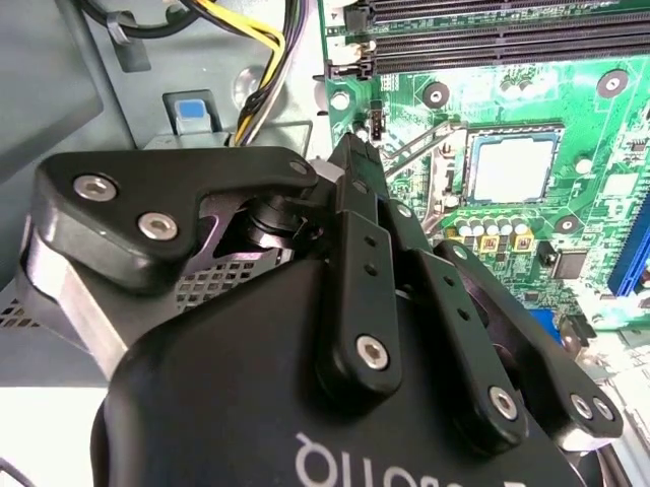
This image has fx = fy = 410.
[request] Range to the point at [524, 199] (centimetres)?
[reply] 20.5 cm
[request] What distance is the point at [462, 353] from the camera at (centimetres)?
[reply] 7.9 cm
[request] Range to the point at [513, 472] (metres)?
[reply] 0.070 m
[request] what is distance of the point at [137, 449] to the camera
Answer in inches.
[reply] 1.9 in
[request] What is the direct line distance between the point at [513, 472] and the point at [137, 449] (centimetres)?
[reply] 6.2 cm
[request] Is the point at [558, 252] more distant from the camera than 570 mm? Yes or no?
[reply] no
